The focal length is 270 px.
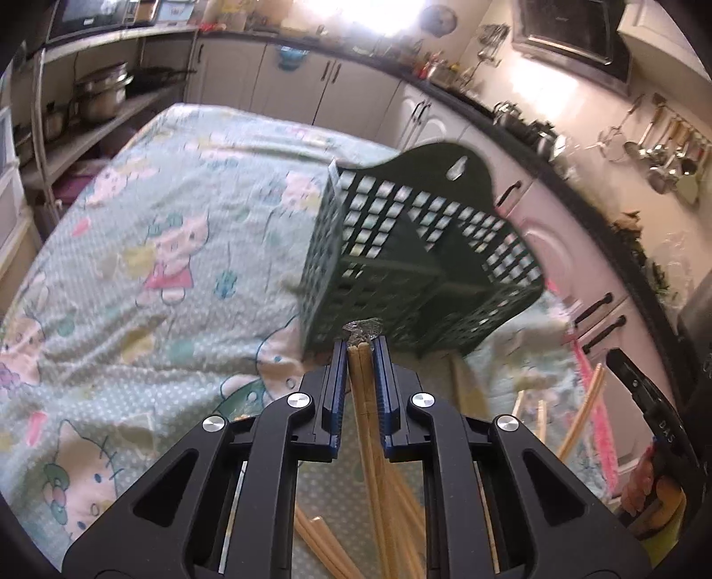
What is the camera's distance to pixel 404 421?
72 millimetres

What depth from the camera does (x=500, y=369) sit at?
267 mm

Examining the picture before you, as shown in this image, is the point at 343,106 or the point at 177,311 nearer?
the point at 177,311

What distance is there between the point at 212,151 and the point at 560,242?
71.9 cm

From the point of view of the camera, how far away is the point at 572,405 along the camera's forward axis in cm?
26.1

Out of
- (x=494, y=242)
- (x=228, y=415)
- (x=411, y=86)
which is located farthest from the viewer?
(x=411, y=86)

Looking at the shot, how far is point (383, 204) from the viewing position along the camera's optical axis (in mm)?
190

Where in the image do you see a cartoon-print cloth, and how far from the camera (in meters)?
[156, 232], 0.215 meters

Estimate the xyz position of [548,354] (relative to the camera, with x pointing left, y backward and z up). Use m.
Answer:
(-0.280, -0.317, -0.101)

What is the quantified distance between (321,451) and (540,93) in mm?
1735

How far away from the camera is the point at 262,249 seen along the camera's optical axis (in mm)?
253

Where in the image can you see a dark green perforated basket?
(418, 263)

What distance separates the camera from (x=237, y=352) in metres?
0.182

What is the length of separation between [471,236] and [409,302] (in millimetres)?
107

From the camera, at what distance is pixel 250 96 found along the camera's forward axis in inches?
49.08

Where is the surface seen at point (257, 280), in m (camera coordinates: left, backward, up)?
(0.085, -0.229, 0.003)

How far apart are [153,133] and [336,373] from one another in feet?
1.583

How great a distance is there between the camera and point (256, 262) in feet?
0.787

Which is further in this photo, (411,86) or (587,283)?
(411,86)
